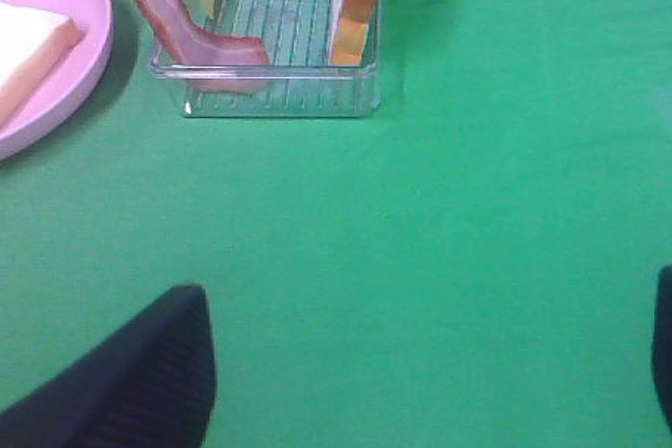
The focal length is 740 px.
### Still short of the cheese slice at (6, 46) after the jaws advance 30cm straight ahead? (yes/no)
Yes.

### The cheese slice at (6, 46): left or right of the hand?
Left.

